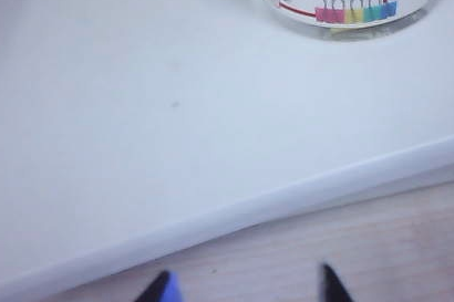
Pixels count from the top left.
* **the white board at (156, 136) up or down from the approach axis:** down
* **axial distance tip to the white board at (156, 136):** 11.6 centimeters
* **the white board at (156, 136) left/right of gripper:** left
